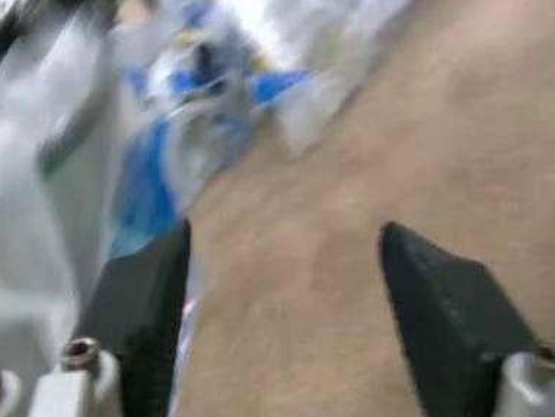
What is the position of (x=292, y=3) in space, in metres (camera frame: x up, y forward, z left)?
(0.279, 0.895, -0.025)

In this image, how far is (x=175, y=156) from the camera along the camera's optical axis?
972 mm

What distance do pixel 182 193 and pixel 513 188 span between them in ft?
2.062

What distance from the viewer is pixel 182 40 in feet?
3.639

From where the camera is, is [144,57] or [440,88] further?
[144,57]

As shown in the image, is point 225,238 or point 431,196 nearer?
point 431,196

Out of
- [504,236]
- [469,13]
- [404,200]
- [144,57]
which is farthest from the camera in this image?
[144,57]

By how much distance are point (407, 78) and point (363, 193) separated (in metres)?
0.204

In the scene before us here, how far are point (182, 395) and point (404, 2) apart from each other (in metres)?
0.639

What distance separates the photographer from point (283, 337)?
63.6 centimetres

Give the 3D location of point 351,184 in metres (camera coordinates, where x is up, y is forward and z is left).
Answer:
(0.026, 0.744, -0.114)

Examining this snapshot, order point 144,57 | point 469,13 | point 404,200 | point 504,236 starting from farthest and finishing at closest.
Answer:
point 144,57 → point 469,13 → point 404,200 → point 504,236

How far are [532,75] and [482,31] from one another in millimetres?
140

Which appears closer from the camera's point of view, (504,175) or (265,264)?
(504,175)

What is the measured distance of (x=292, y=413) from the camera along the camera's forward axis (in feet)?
1.829

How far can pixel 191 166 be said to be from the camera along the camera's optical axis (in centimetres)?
99.1

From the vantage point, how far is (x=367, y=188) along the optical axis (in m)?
0.716

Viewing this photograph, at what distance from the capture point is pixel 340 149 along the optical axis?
81.7cm

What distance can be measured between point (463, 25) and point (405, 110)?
158mm

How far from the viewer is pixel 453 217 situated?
596mm

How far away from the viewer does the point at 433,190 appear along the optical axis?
64.3 cm

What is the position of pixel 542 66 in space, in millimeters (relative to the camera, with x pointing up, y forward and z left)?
(141, 665, -354)

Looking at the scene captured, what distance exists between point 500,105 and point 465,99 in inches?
2.18
